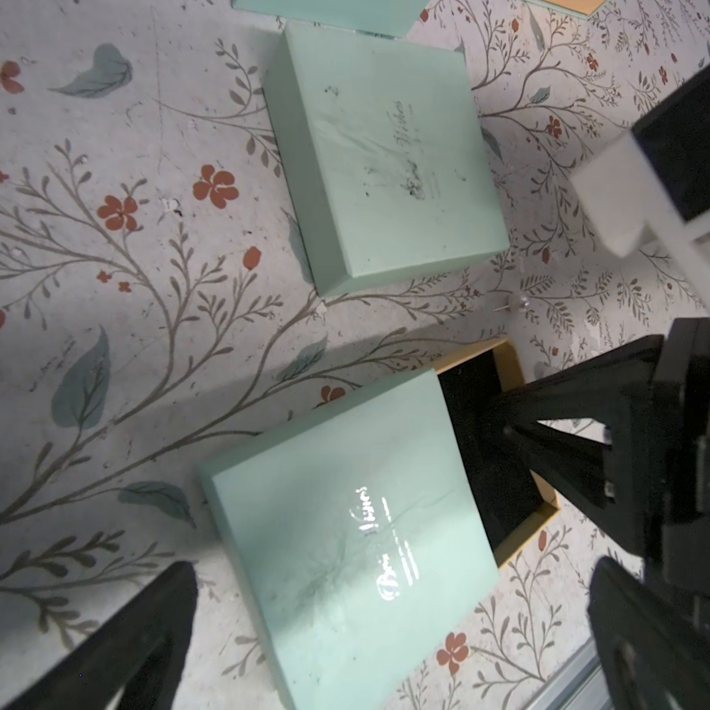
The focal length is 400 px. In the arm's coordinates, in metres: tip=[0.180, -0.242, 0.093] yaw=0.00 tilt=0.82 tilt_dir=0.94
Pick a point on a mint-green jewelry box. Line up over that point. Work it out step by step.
Mint-green jewelry box: pixel (341, 499)
Spot straight below the gripper: (320, 538)
Offset right in the picture ≈ 0.007 m
Offset up in the picture ≈ 0.011 m
Picture right, in the arm's axes = (cos(yaw), sin(yaw)) = (cos(0.00), sin(0.00)) = (1.000, 0.000)
Picture up, in the arm's axes = (-sin(yaw), cos(yaw)) = (0.000, 1.000)
Move = offset right × picture right + offset up × picture up = 0.007 × (1.000, 0.000) + 0.011 × (0.000, 1.000) = (0.007, 0.011) m
Goal = tip + move = (0.180, -0.242) + (0.007, 0.011) = (0.187, -0.231) m
Length of the move = √(0.007² + 0.011²) = 0.013 m
Lined up already (within 0.02 m)? 0.013 < 0.02, so yes
